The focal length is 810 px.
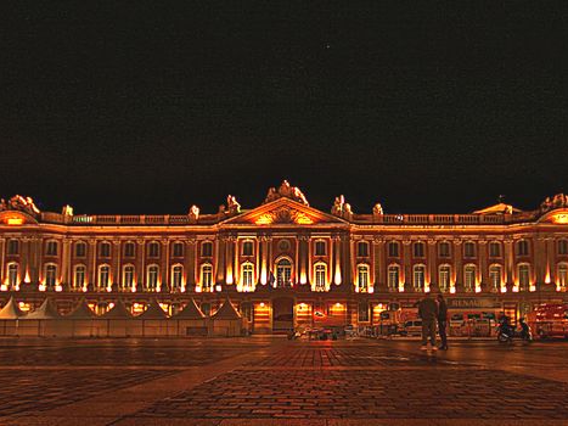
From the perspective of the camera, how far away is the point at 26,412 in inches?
267

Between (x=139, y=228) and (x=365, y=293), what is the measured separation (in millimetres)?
22588

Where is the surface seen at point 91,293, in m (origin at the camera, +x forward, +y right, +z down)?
(77.51, -18.32, 7.72)

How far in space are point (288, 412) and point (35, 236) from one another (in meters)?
73.5

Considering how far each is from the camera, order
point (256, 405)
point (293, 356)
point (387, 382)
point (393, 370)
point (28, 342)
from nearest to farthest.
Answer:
point (256, 405) < point (387, 382) < point (393, 370) < point (293, 356) < point (28, 342)

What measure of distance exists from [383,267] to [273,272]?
10.7 m

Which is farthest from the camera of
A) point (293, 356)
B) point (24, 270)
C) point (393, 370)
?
point (24, 270)

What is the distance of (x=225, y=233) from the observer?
76172mm

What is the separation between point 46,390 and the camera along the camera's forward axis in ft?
29.2

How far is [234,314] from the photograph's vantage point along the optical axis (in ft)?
171

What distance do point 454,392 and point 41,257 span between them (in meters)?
72.6

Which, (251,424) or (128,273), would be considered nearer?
(251,424)

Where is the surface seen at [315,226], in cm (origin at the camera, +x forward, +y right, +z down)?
(7507, 295, 131)

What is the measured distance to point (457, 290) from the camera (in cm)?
7615

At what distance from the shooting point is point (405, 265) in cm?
7691

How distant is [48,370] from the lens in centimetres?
1260

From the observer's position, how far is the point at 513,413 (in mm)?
6577

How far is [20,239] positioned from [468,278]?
140 ft

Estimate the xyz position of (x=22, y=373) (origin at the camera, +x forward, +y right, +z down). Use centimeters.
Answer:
(1193, -383, 234)

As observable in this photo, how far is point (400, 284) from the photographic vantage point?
76.3 meters

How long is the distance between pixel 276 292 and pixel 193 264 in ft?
29.4

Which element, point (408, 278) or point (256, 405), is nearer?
point (256, 405)

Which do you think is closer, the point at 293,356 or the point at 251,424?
the point at 251,424
